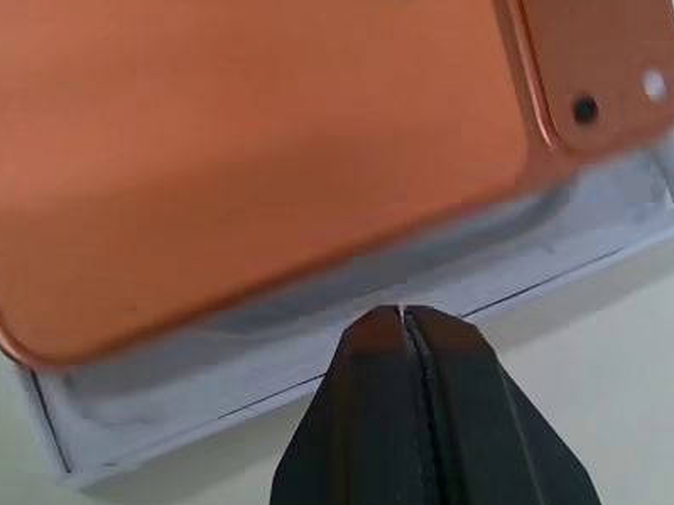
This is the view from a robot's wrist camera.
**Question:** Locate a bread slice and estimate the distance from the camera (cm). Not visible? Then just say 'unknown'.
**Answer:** unknown

**Question:** Give a pixel on any box wall, and its distance along the optical axis in cm. Not visible? Then just say 'unknown'.
**Answer:** (237, 369), 15.4 cm

